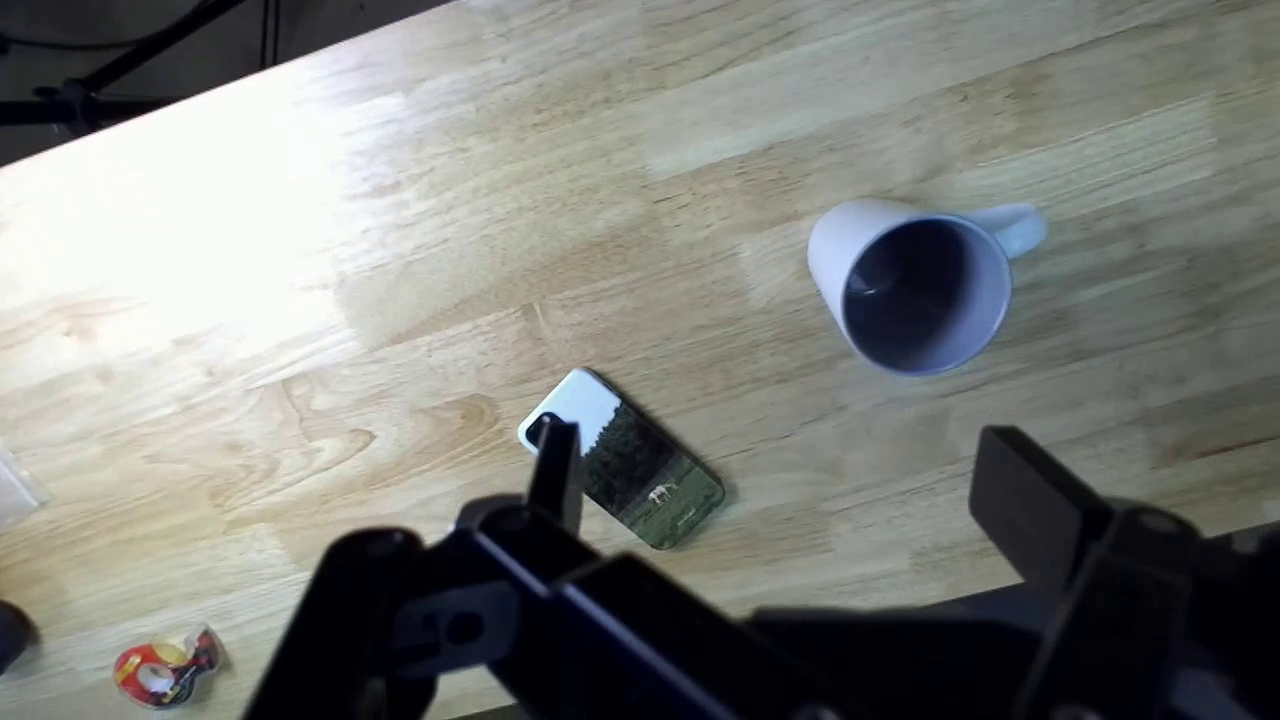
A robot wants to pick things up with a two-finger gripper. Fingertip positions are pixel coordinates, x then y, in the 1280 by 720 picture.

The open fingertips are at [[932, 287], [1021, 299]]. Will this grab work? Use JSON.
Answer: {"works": true}

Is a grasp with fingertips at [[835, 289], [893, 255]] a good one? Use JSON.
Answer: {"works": false, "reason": "too_narrow"}

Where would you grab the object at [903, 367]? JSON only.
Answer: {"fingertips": [[863, 364], [872, 199]]}

